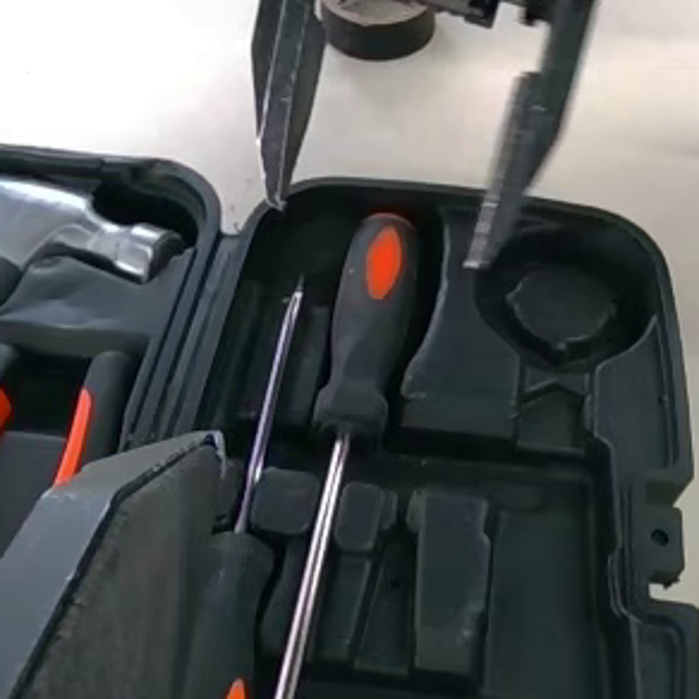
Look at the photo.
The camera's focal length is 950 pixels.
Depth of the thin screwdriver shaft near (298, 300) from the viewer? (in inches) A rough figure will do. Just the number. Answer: 11
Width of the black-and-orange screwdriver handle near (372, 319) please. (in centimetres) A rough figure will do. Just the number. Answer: 2
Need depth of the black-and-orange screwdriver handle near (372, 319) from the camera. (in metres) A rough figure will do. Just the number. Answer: 0.28
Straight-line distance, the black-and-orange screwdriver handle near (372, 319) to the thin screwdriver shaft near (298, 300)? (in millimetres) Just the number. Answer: 29
